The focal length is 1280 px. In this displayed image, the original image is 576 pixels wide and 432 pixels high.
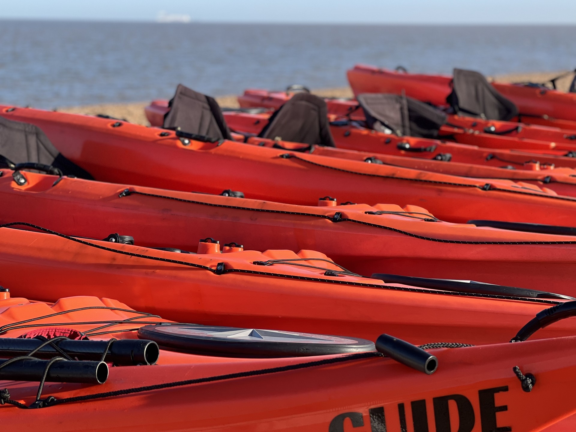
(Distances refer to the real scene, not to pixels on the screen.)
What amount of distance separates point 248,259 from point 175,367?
7.34 ft

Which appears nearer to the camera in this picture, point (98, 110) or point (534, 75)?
point (98, 110)

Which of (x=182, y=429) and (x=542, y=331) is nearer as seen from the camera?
(x=182, y=429)

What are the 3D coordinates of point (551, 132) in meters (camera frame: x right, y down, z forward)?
(2.69, -0.85, 13.04)

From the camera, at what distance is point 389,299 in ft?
18.4

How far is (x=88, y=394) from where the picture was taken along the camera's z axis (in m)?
3.93

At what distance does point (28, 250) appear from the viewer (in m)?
6.66

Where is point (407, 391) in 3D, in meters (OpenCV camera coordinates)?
(0.33, 0.48, 3.52)

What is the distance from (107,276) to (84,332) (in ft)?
3.20

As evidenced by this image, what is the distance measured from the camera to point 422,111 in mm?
13359

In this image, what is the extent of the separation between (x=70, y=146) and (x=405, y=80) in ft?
25.4

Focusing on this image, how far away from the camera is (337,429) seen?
141 inches

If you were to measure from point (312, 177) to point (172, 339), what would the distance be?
12.6 ft

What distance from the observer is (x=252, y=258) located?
6.28 meters

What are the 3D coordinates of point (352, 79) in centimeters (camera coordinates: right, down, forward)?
(89, -187, 1761)

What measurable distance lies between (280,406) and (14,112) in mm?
7089

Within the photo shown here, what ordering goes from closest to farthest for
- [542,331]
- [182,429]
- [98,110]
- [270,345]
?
[182,429] < [270,345] < [542,331] < [98,110]

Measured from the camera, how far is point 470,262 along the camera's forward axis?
6.57 meters

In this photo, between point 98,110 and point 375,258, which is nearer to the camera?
point 375,258

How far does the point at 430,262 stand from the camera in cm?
671

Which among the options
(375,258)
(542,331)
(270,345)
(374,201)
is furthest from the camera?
(374,201)

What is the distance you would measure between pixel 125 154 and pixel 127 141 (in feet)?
0.33

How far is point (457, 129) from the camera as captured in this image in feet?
43.9
